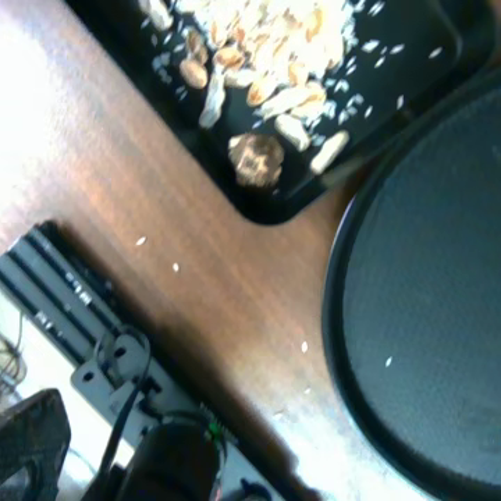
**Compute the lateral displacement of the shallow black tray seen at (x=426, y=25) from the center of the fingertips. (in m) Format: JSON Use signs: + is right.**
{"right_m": 0.087}

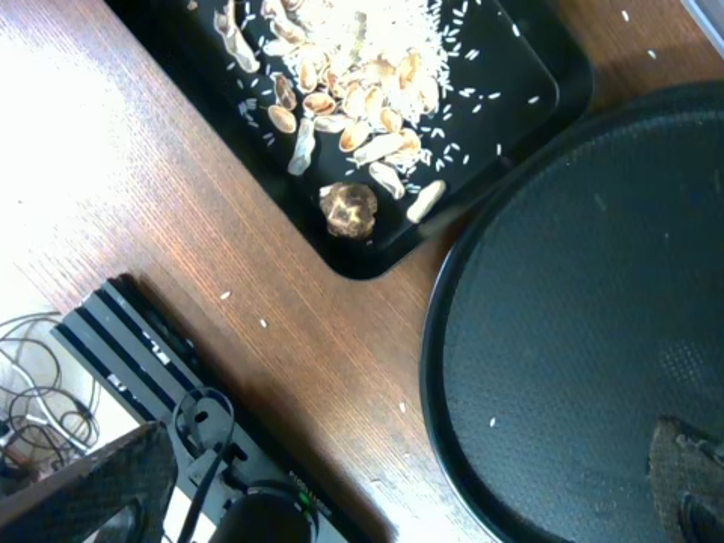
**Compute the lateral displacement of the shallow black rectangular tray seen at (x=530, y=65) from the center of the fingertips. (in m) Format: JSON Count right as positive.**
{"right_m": 0.071}

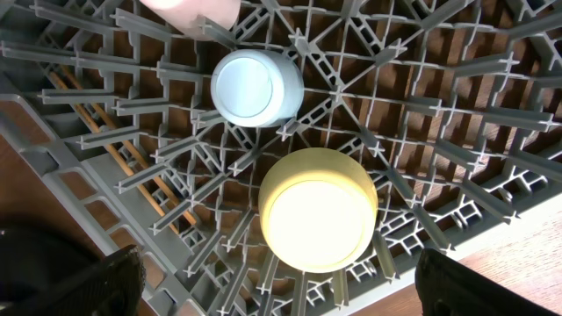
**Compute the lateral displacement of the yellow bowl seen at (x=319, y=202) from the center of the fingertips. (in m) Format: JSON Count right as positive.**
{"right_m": 0.033}

